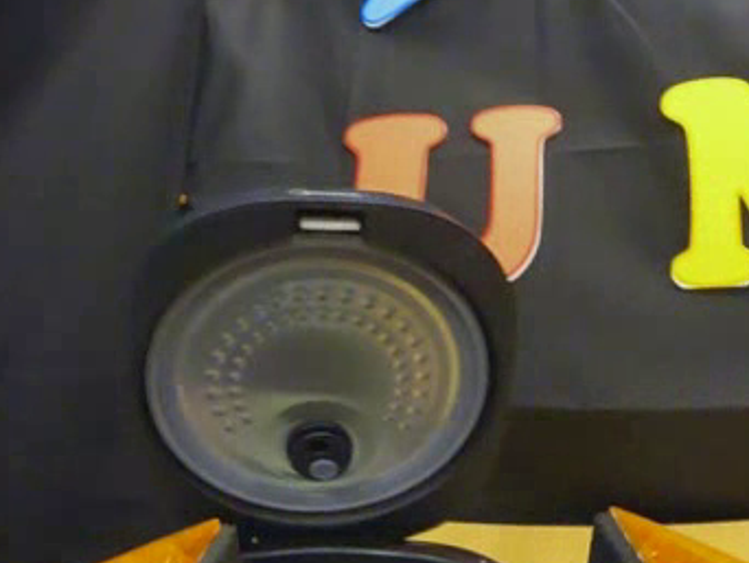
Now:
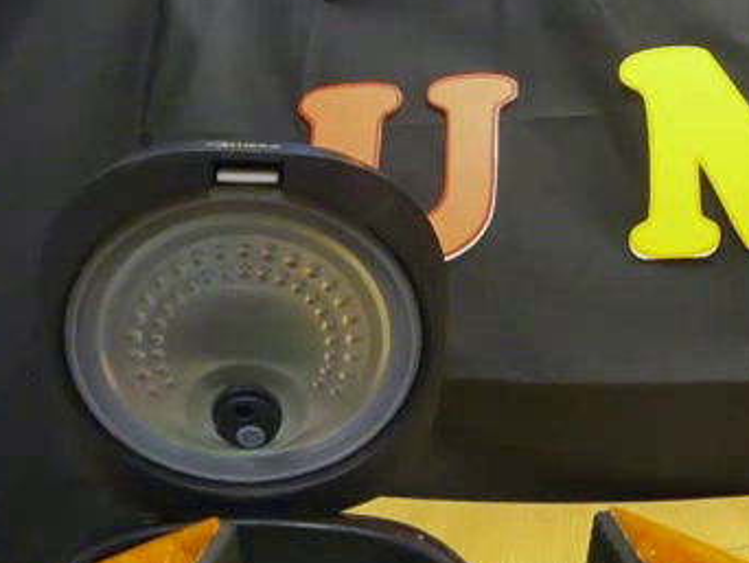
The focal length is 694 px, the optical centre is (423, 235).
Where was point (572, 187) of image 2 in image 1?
[616, 217]
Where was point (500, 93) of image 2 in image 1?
[544, 124]
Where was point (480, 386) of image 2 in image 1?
[531, 414]
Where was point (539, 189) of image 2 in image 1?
[584, 220]
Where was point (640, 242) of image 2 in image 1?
[682, 271]
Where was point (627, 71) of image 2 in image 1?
[669, 102]
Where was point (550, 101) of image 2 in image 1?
[594, 133]
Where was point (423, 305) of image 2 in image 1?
[492, 343]
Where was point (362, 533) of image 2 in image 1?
[428, 559]
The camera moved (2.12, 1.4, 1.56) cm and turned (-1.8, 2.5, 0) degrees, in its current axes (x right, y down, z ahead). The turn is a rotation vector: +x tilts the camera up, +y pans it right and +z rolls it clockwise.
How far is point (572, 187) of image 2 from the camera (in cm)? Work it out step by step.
Same point in image 1: (616, 217)
Lens distortion: too large to triangulate
Depth by eye: about 80.0 cm
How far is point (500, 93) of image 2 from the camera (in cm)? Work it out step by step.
Same point in image 1: (544, 124)
Lens distortion: too large to triangulate
Depth by eye: about 85.3 cm
